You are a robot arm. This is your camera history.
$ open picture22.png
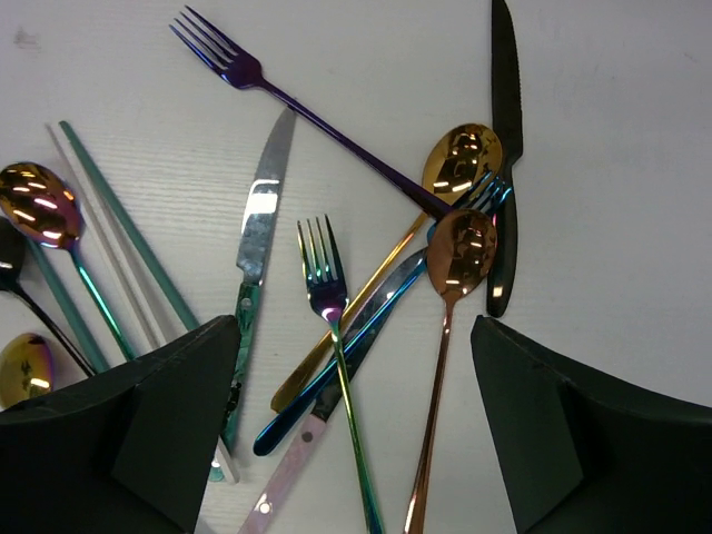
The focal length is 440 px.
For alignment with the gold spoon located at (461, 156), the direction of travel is right.
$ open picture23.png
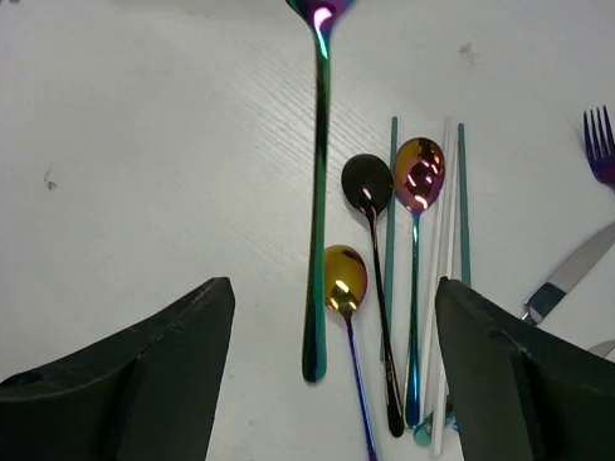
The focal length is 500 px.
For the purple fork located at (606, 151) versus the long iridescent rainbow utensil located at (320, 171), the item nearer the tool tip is the long iridescent rainbow utensil.
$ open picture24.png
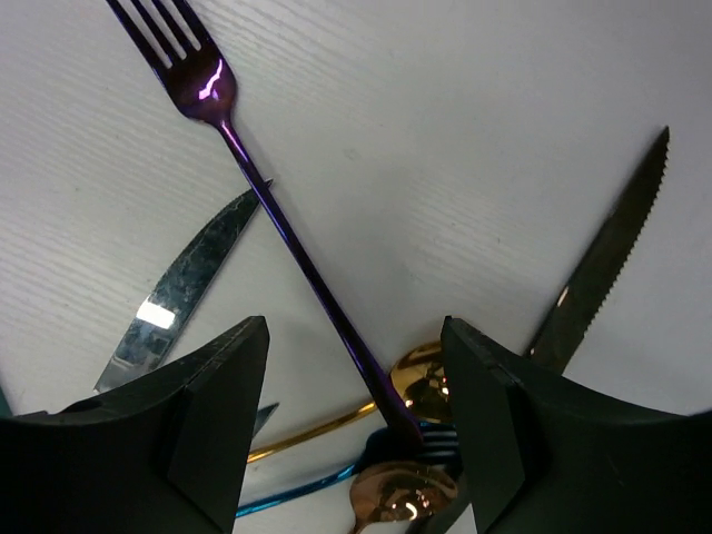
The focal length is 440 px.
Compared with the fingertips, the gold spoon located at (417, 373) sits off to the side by 0.027 m right.
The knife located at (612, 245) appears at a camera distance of 0.173 m.
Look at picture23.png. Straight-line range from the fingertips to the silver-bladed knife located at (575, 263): 0.282 m.
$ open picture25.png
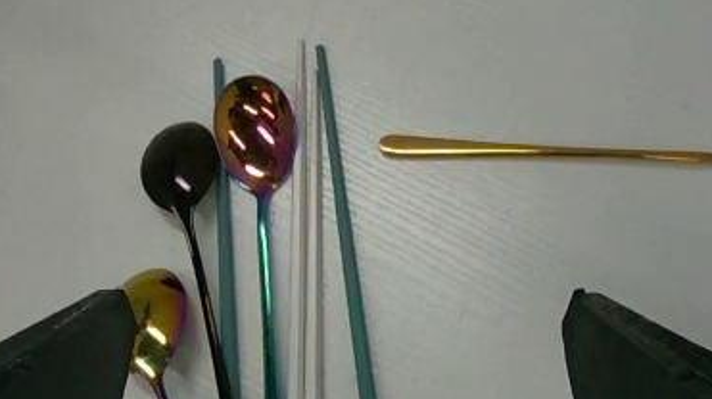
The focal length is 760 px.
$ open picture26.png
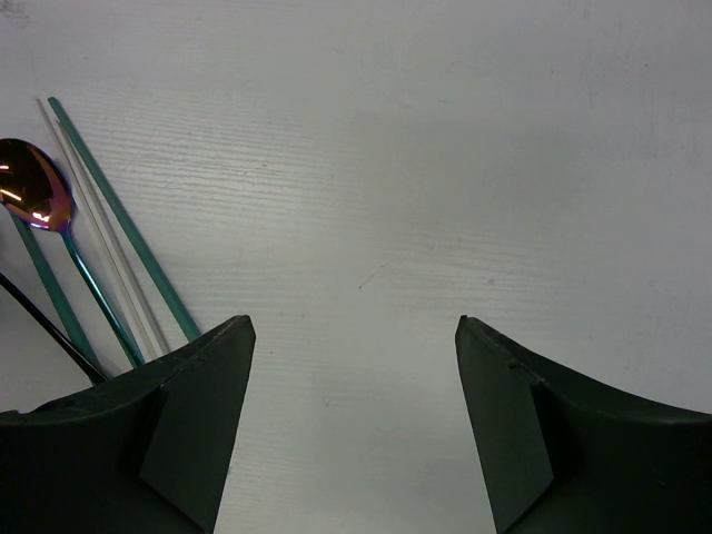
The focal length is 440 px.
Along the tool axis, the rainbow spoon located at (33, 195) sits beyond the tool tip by 0.103 m.
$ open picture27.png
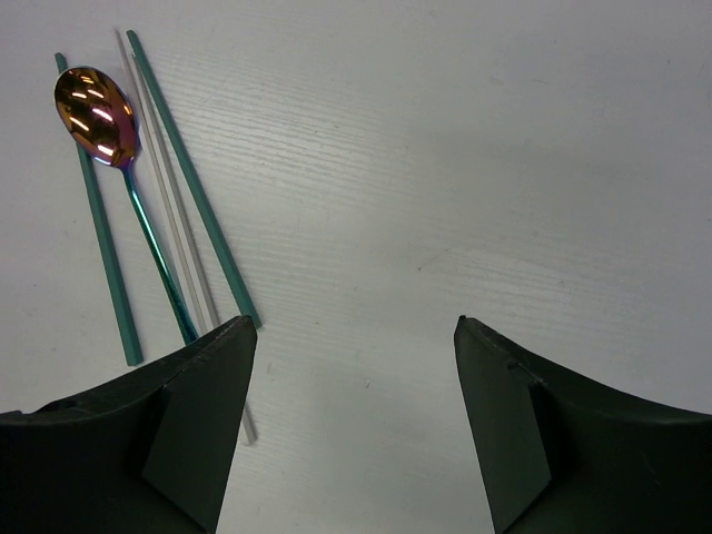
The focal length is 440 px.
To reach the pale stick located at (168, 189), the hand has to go left.
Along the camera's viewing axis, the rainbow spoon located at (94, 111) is 0.232 m out.
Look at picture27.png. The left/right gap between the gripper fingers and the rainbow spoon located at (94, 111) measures 0.139 m left.
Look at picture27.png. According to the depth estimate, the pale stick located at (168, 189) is 0.248 m from the camera.
